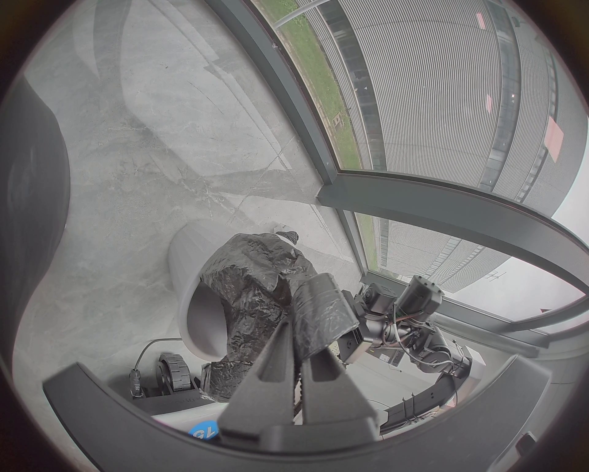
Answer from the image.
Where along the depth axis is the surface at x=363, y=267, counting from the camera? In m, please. 1.54 m
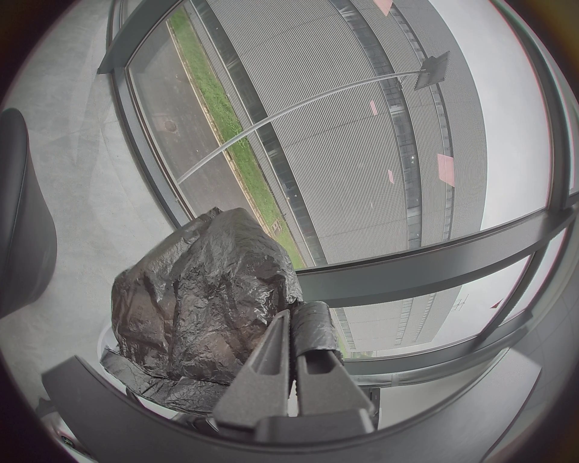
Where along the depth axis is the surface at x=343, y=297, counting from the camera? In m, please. 0.52 m
